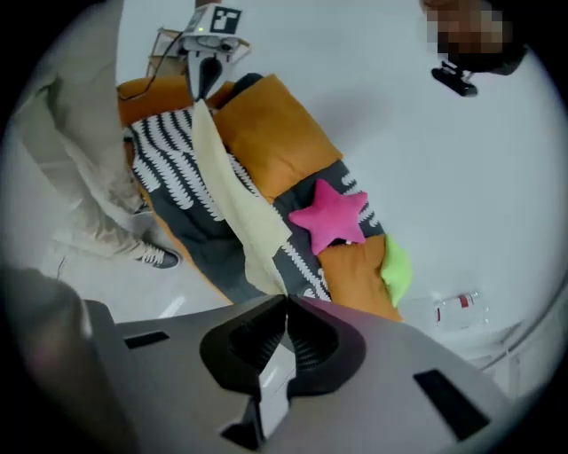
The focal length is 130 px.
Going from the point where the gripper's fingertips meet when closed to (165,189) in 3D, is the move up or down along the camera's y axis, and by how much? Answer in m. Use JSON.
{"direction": "up", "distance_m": 0.175}

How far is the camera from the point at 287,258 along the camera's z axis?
531 mm

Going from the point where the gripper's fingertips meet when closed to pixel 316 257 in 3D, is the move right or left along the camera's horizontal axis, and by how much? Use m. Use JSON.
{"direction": "right", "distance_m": 0.152}

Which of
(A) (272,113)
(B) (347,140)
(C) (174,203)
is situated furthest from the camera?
(B) (347,140)

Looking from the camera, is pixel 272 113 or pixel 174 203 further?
pixel 272 113

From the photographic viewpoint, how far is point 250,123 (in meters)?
0.45

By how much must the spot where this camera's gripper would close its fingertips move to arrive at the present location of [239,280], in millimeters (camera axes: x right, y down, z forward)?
(-146, 120, 297)

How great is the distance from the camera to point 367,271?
21.71 inches

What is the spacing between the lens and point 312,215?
1.910 feet

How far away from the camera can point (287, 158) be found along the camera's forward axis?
1.563ft

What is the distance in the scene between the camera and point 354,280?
0.54 m

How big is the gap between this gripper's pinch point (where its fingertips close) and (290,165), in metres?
0.48

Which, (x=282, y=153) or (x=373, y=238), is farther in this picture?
(x=373, y=238)

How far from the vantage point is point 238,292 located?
1.294ft

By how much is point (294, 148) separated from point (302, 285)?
1.791 feet

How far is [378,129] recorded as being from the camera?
1.445 feet

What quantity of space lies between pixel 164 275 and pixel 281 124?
88.7 centimetres

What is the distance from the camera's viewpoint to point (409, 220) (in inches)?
22.32

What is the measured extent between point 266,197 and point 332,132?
0.45m

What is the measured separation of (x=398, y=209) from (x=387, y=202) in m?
0.07

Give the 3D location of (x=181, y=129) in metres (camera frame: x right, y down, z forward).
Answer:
(-0.435, -0.404, 0.397)

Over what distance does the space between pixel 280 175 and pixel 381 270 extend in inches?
24.41

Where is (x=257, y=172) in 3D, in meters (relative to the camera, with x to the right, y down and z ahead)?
(-0.115, -0.219, 0.508)

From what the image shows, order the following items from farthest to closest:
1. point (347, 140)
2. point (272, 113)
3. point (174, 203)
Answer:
point (347, 140)
point (272, 113)
point (174, 203)

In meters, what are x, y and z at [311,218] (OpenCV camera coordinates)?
(0.112, -0.038, 0.585)

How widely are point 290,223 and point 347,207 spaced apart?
0.865 ft

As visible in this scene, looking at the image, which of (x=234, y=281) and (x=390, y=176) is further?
(x=390, y=176)
